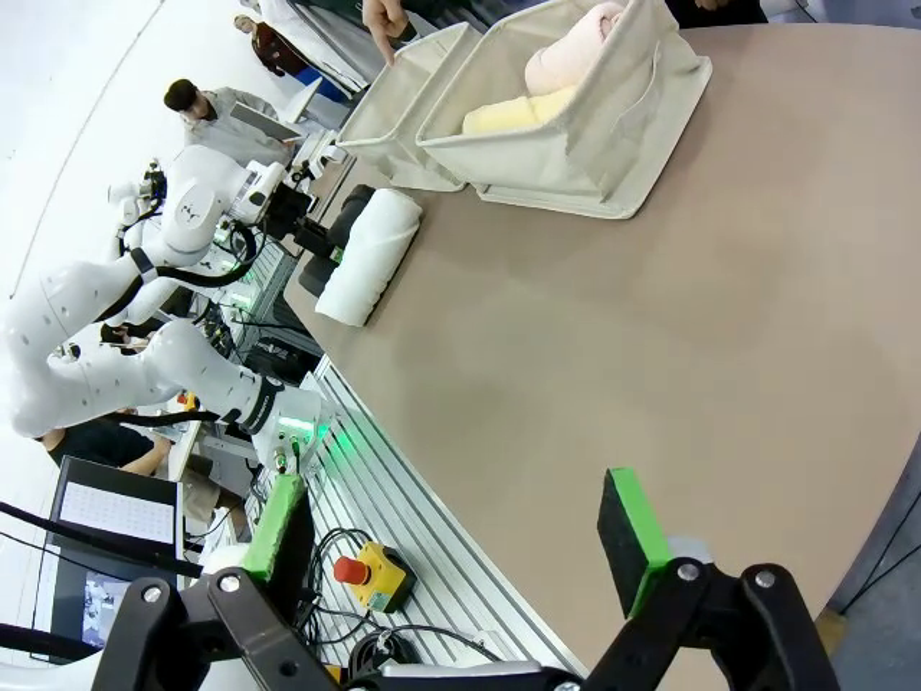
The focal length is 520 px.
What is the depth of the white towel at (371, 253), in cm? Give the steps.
Real span ≈ 20.7 cm
Edges: (339, 320), (402, 193)
Apparent span = √((402 − 339)² + (320 − 193)²) = 142 px
Distance = focal length × real span / apparent span = 520 × 20.7 / 142 = 75.8 cm
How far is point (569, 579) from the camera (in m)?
0.362
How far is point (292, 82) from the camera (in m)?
4.113
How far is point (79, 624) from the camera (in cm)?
67.8
